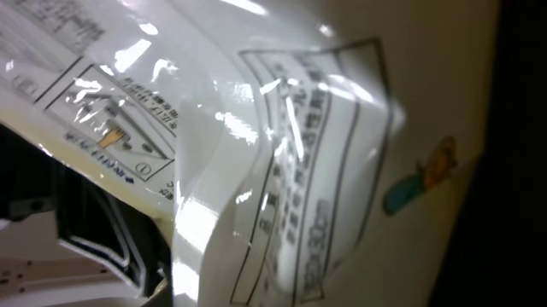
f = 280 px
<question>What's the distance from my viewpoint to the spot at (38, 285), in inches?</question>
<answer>13.6 in</answer>
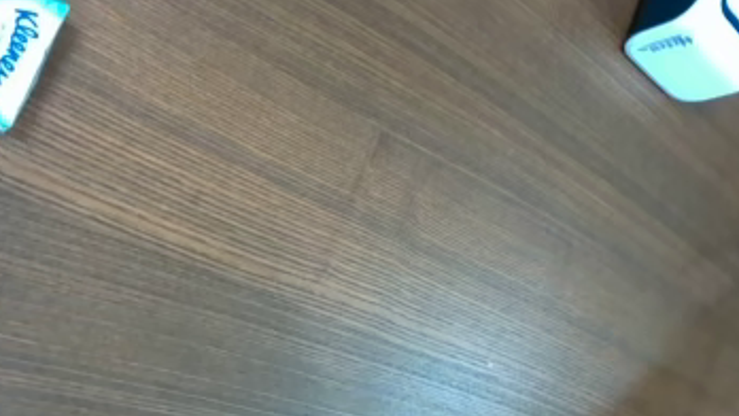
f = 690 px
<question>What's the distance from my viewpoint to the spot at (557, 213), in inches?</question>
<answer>17.5 in</answer>
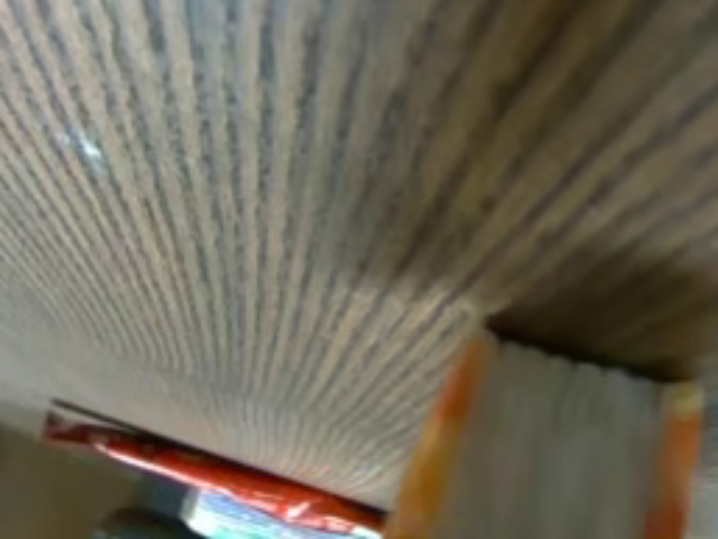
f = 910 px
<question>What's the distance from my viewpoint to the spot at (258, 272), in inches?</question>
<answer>3.8 in</answer>
